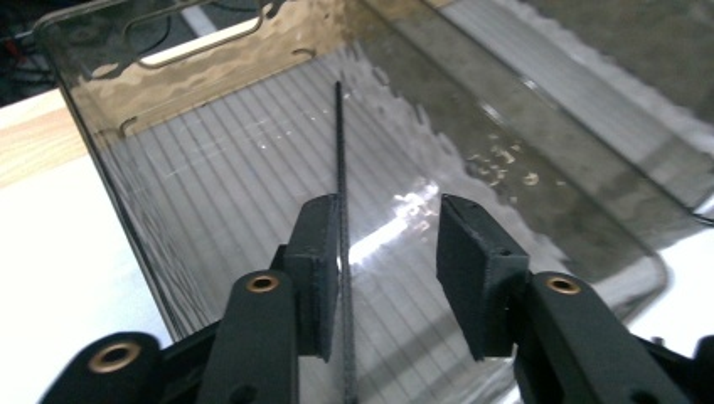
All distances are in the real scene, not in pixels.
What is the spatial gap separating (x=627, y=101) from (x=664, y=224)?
0.559 feet

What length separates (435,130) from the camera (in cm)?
20.7

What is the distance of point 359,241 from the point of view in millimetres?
211

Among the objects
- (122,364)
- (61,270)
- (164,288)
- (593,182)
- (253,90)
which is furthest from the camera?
(253,90)

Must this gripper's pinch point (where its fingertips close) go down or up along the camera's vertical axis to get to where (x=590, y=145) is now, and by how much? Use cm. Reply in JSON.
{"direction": "up", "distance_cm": 3.3}

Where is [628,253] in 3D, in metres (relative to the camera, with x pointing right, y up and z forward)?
(0.108, -0.020, 0.144)

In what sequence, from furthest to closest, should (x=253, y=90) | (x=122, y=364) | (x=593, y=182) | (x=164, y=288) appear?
(x=253, y=90)
(x=593, y=182)
(x=164, y=288)
(x=122, y=364)

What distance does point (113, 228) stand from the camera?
20.8 centimetres

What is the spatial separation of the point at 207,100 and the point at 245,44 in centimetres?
4.6

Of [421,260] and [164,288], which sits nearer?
[164,288]

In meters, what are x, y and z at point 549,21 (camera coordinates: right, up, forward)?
(0.163, 0.154, 0.307)

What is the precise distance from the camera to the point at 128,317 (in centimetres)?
18.6

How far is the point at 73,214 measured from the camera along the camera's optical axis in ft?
0.692

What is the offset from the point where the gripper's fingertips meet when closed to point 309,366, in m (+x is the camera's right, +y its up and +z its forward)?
(-0.033, -0.073, 0.065)

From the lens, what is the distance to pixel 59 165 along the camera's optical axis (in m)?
0.229

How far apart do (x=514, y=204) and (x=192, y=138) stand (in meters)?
0.201

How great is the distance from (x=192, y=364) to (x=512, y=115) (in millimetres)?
185

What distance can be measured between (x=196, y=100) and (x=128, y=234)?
0.158 m

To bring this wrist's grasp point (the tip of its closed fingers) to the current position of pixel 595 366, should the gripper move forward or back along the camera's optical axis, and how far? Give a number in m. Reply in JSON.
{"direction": "back", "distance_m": 0.063}

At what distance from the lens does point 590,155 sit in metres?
0.167

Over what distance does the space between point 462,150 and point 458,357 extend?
0.108 meters

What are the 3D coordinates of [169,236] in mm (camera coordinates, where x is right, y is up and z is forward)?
(-107, -19, 208)

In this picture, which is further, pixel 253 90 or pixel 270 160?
pixel 253 90

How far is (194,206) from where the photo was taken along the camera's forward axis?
21.7 centimetres

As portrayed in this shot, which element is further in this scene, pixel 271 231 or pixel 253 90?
pixel 253 90

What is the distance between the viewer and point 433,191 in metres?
0.230

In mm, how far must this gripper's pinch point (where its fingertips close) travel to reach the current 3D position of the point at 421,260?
101
